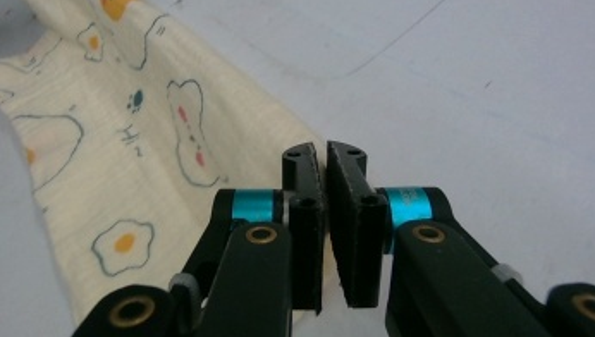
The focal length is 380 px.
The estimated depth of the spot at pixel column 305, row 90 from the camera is 20 cm.
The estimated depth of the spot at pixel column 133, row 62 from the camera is 22 cm.
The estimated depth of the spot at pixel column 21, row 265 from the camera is 18 cm.
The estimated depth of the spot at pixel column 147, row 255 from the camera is 17 cm.
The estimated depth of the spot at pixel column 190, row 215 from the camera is 18 cm.
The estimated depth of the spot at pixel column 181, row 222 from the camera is 17 cm.
